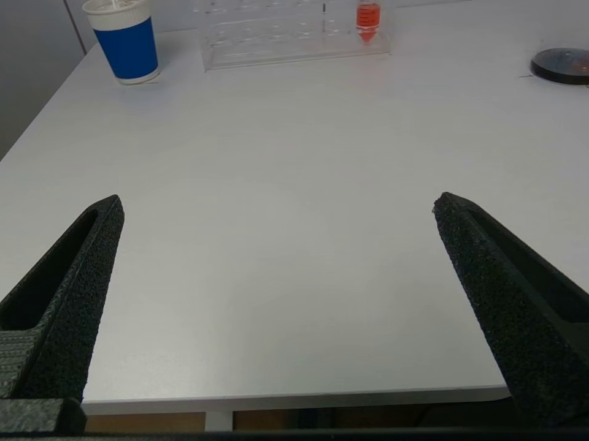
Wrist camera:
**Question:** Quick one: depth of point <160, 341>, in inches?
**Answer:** 9.5 inches.

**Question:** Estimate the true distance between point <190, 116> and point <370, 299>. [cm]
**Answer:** 28.9 centimetres.

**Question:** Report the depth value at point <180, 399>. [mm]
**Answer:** 216 millimetres.

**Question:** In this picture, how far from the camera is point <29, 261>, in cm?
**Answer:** 28.9 centimetres.

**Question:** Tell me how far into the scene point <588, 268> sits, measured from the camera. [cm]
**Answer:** 27.5 centimetres.

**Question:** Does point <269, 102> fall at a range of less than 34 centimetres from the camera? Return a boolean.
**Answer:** False

